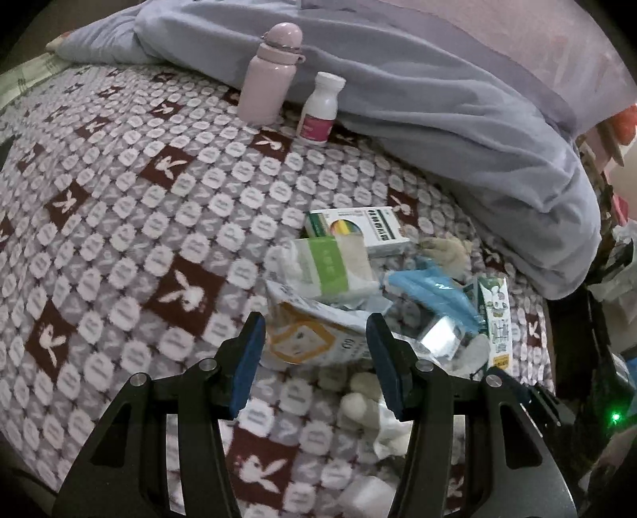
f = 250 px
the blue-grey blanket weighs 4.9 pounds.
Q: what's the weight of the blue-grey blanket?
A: it weighs 4.9 pounds.
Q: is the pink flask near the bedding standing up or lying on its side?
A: it's standing upright.
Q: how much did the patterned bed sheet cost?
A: i can't tell its price from the photo.
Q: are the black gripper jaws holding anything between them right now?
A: no, the jaws are apart and not gripping anything.
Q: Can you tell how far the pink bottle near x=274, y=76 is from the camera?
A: Somewhere near 0.258 meters.
